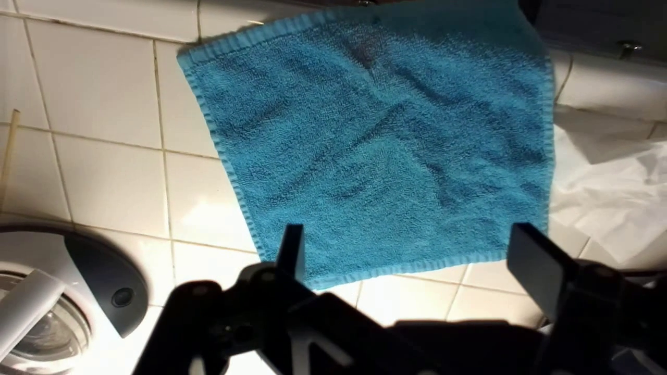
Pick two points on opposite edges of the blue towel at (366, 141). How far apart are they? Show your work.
Real span ~ 30.7 cm
Edge pixels: (223, 164), (551, 112)
Span in pixels = sqrt((551 - 223)**2 + (164 - 112)**2) = 332 px
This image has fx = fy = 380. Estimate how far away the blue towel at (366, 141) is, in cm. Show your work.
Depth = focal length * real span / span in pixels = 380 * 30.7 / 332 = 35.1 cm
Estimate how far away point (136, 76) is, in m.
0.35
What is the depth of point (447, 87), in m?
0.33
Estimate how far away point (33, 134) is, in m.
0.39
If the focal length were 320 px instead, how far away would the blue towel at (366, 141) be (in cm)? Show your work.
Depth = focal length * real span / span in pixels = 320 * 30.7 / 332 = 29.6 cm
